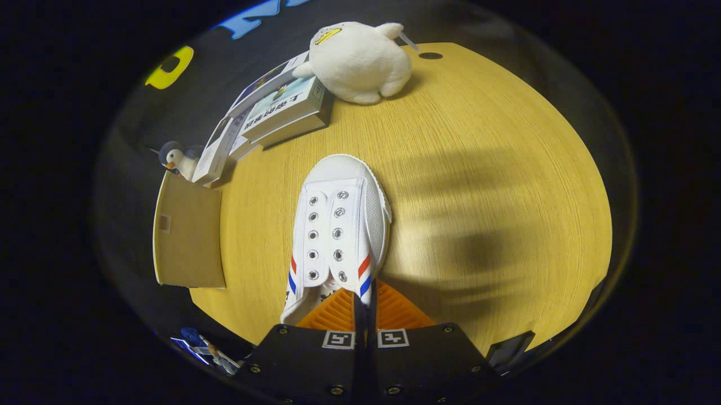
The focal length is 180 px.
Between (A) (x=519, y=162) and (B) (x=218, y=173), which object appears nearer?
(A) (x=519, y=162)

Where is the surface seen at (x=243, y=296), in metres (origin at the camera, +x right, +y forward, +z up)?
(-0.246, 0.267, -0.198)

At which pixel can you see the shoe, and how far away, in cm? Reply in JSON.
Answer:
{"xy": [341, 224], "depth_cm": 13.1}

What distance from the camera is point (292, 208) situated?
25.2 cm

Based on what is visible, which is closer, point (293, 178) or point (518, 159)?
point (518, 159)

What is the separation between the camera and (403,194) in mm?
193

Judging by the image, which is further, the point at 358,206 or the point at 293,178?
the point at 293,178

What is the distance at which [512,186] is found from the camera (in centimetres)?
14.8

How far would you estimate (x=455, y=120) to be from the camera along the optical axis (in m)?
0.19

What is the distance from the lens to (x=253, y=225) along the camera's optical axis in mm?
284

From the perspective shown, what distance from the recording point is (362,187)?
14.0cm

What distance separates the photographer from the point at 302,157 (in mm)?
270

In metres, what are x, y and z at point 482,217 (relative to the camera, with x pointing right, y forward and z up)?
(0.113, 0.156, -0.008)

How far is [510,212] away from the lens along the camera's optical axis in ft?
0.47

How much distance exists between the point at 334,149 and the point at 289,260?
0.619ft

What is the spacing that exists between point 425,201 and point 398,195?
0.03 metres

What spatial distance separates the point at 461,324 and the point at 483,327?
2.7 cm

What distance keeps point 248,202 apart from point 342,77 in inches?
11.69

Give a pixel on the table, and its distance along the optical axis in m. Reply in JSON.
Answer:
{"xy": [507, 168], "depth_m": 0.153}

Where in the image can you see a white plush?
(360, 59)
